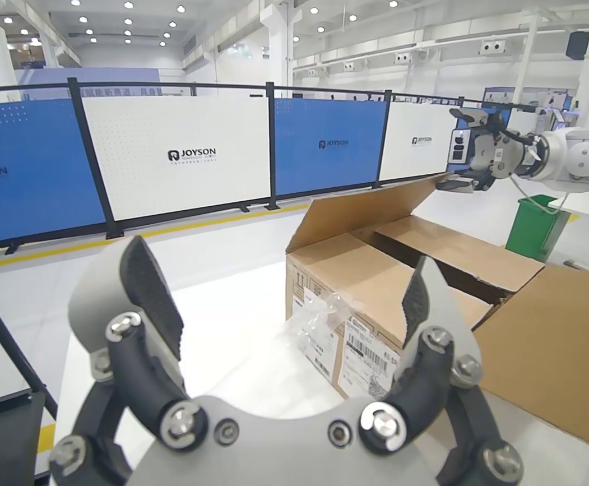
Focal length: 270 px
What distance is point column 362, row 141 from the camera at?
3.04 m

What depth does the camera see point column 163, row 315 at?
0.10 m

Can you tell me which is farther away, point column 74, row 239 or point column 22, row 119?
point column 74, row 239

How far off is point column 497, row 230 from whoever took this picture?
2.50 m

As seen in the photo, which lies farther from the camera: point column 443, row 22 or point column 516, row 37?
point column 443, row 22

